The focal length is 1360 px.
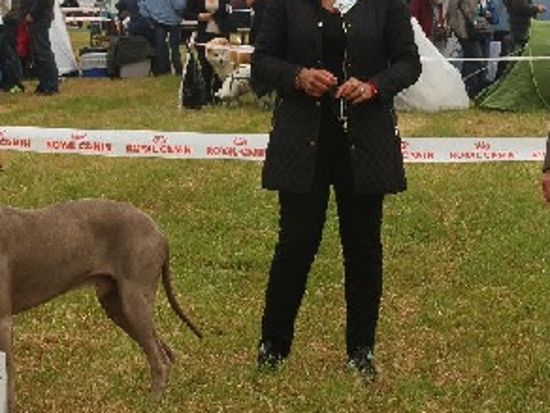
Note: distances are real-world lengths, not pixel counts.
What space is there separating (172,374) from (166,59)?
1661cm

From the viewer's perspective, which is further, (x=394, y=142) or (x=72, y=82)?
(x=72, y=82)

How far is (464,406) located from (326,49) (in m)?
1.50

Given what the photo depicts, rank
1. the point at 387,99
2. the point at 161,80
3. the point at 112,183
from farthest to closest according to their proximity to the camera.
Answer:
1. the point at 161,80
2. the point at 112,183
3. the point at 387,99

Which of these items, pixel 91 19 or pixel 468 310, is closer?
pixel 468 310

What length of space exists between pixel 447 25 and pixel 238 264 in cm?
1142

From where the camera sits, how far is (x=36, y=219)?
509 cm

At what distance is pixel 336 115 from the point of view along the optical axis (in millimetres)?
5385

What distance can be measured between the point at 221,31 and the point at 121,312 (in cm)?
1408

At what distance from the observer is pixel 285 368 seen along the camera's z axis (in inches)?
224

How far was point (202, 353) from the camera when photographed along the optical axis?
20.2 feet

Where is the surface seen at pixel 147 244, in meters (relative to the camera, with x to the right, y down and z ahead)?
(-0.49, 0.14, 5.25)

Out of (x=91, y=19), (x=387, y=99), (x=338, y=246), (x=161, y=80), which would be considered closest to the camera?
(x=387, y=99)

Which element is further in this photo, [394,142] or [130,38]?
[130,38]

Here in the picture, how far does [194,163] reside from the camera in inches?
462

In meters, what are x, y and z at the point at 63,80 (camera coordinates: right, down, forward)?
(-3.40, -2.02, 21.74)

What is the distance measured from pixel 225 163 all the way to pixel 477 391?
6467 millimetres

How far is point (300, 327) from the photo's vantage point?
6678mm

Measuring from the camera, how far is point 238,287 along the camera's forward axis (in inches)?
298

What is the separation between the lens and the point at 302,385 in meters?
5.46

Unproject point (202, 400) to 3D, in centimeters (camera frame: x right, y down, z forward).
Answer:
(-28, 75, 528)

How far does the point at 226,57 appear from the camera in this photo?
54.9 ft

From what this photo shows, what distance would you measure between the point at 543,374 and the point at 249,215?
384 cm
